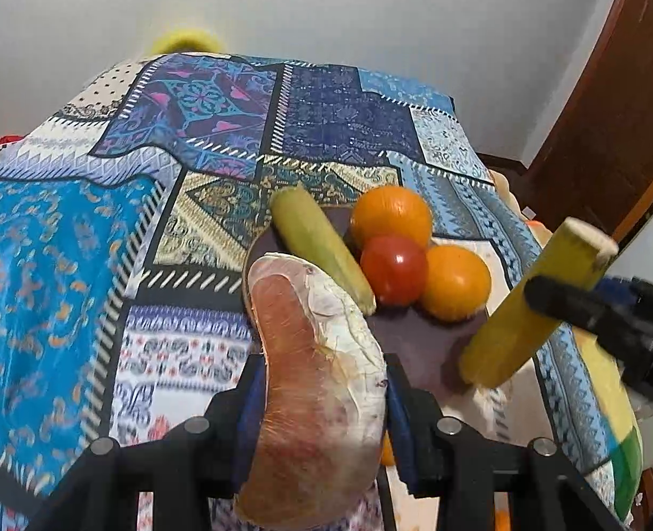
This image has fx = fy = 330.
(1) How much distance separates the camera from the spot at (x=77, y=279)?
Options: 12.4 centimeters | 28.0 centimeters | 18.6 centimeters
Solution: 18.6 centimeters
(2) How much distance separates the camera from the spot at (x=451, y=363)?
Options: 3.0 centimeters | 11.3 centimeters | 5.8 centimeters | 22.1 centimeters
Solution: 22.1 centimeters
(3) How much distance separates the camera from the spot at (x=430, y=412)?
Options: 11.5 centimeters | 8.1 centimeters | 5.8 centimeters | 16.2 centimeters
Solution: 8.1 centimeters
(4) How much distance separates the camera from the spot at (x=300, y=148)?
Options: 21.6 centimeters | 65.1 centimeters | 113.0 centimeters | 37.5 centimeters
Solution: 37.5 centimeters
